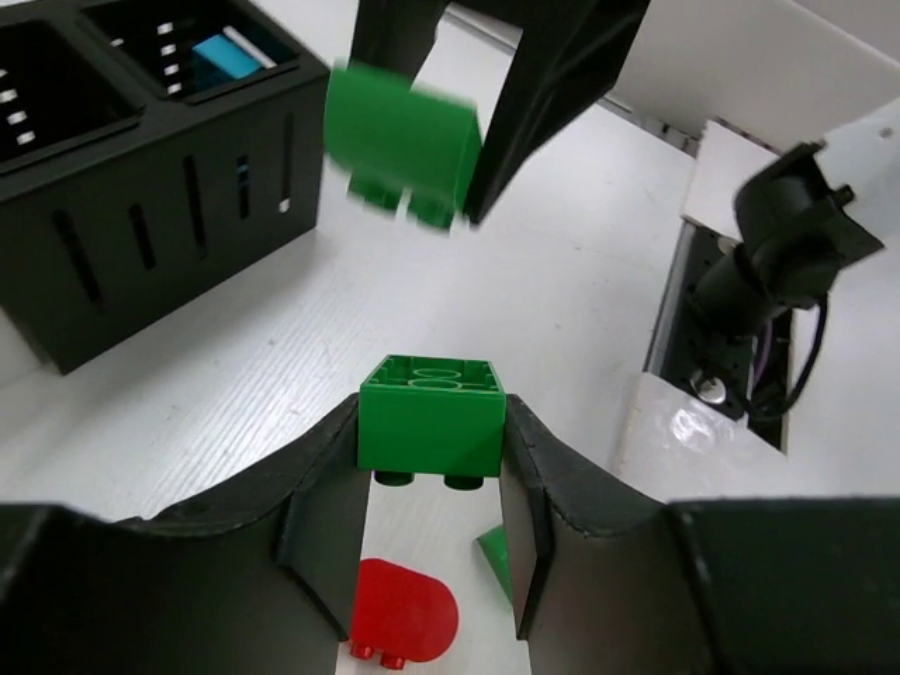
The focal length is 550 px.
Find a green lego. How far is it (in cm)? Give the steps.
Location: (432, 414)
Edge pixels: (358, 417), (503, 427)
Size in the image = sqrt((503 - 358)^2 + (427 - 417)^2) = 145 px
Physical size: about 3.1 cm
Distance = focal length * physical size / size in the image = 550 * 3.1 / 145 = 11.8 cm
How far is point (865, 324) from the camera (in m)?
0.53
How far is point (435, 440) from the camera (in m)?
0.12
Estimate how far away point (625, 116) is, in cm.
63.8
